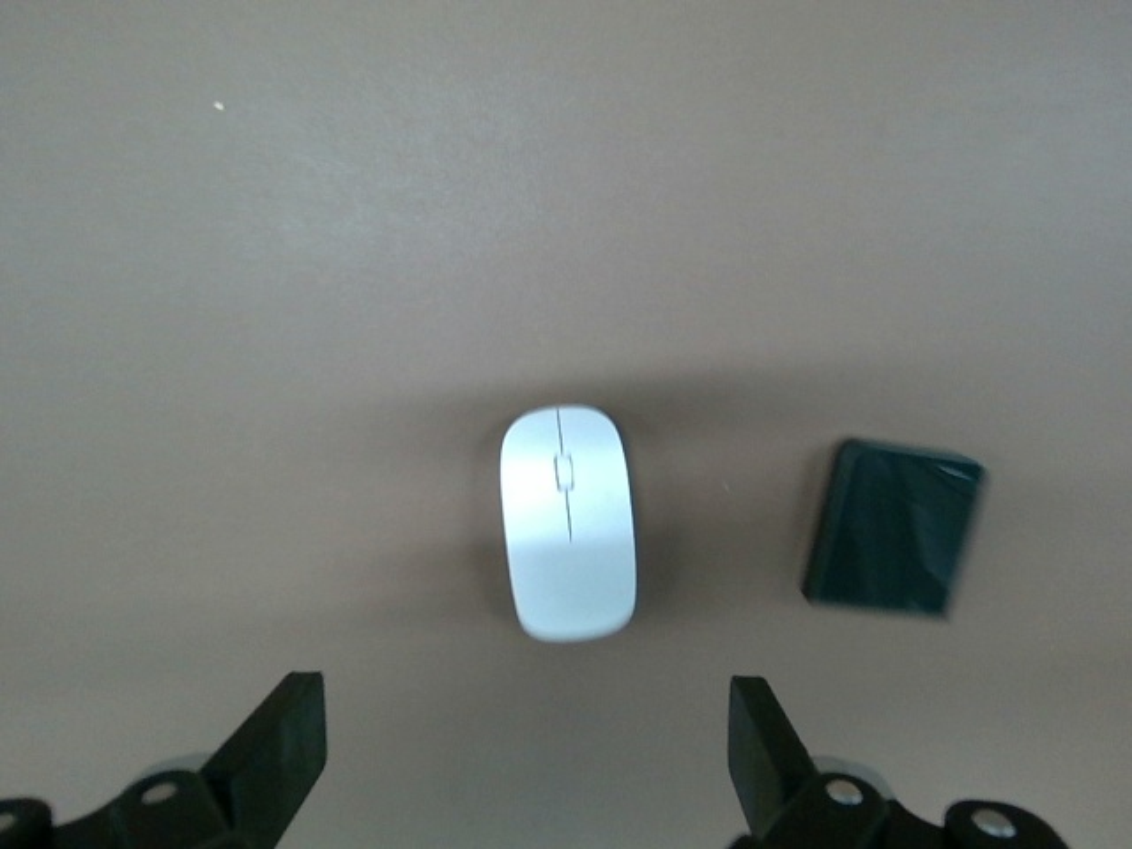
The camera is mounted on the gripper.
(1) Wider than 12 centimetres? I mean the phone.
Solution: no
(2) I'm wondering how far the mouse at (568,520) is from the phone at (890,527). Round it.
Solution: about 16 centimetres
